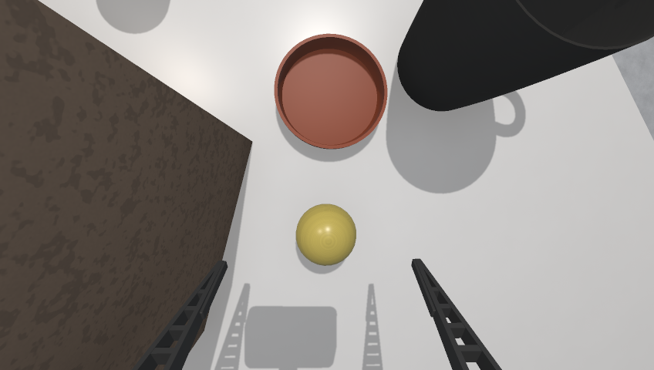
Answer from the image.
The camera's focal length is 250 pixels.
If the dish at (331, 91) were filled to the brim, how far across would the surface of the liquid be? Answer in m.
0.085 metres

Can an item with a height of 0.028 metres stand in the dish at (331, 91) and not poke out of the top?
No

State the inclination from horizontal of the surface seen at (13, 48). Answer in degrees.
90 degrees

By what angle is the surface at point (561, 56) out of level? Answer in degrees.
89 degrees

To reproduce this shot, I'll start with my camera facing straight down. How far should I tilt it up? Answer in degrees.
4 degrees

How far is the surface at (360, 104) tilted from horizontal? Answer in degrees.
0 degrees

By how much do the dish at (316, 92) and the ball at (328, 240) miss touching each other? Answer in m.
0.044 metres

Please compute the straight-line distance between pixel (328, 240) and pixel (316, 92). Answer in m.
0.123 metres

